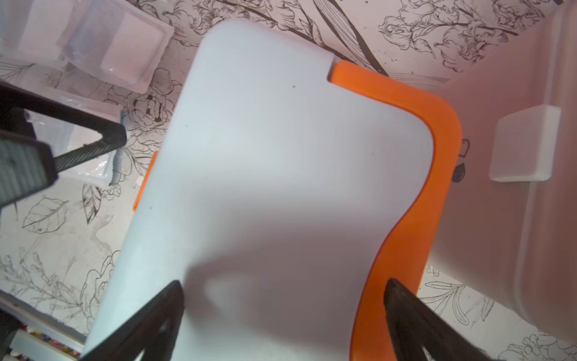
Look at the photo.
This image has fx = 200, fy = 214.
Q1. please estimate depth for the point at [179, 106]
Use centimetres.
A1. 10.4 centimetres

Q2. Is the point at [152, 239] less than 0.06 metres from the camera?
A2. No

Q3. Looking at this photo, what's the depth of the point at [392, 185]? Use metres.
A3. 0.101 metres

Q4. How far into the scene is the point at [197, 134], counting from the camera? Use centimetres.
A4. 10.2 centimetres

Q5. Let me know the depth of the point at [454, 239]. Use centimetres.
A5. 18.4 centimetres

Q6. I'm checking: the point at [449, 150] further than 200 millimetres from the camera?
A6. No

